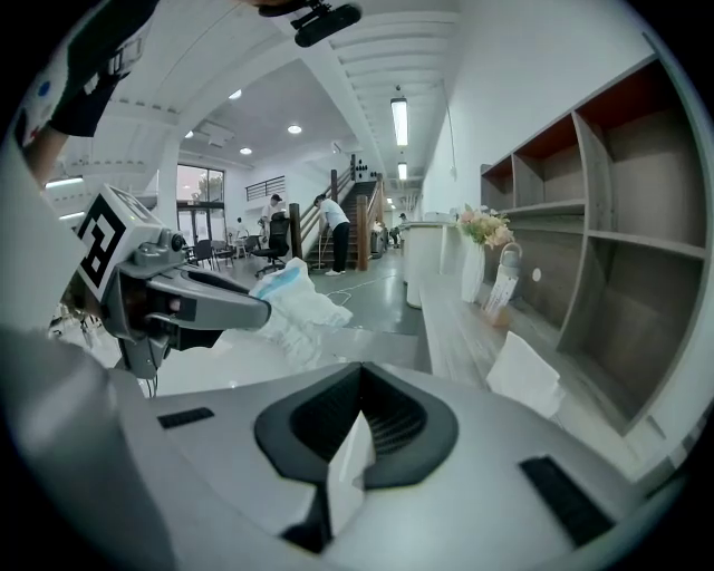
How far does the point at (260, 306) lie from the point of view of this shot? Seen from the camera, the point at (260, 306) lies at a depth of 13.3 centimetres.
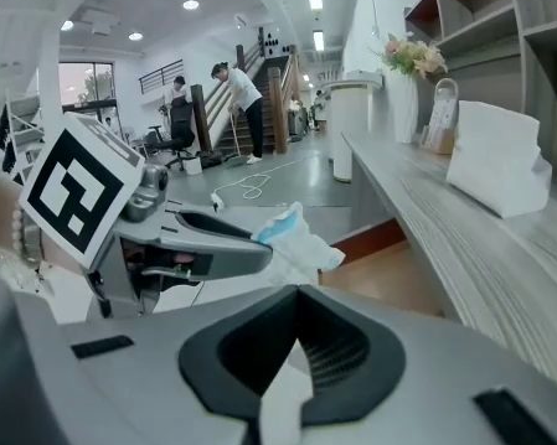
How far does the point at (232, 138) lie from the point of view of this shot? Seen from the camera, the point at (232, 138) lies at a depth of 319.7 centimetres.
